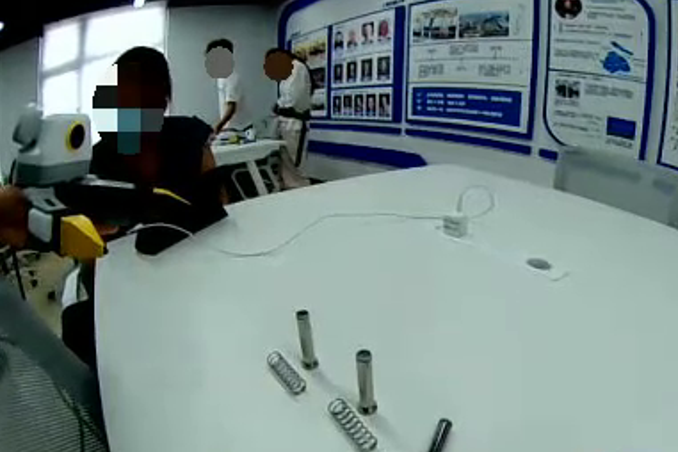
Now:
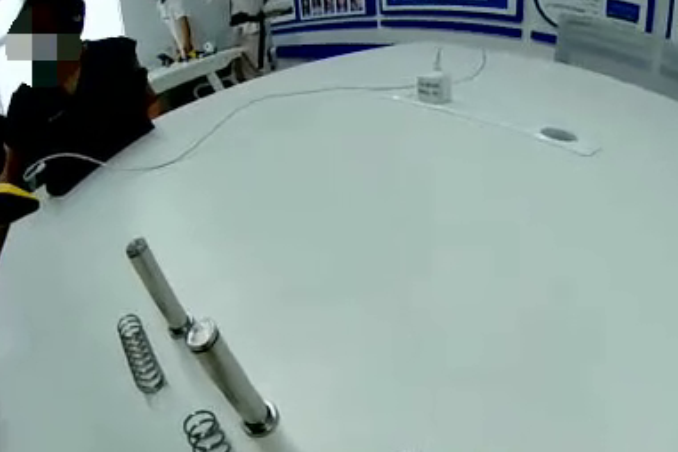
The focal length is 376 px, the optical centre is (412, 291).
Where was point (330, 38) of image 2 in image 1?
[357, 140]
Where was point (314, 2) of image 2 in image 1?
[345, 102]
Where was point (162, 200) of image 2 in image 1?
[267, 284]
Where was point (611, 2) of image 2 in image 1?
[611, 120]
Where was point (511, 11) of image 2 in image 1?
[523, 129]
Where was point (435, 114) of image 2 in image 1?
[455, 246]
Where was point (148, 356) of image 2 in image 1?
[293, 374]
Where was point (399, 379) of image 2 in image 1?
[439, 395]
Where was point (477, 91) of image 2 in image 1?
[487, 225]
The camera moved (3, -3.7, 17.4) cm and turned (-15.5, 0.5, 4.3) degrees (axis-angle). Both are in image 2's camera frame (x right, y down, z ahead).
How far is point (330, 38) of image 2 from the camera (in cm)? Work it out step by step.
Same point in image 1: (357, 140)
Lens distortion: too large to triangulate
Depth ≈ 276.4 cm
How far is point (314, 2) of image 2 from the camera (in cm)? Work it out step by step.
Same point in image 1: (345, 102)
Lens distortion: too large to triangulate
Depth ≈ 258.9 cm
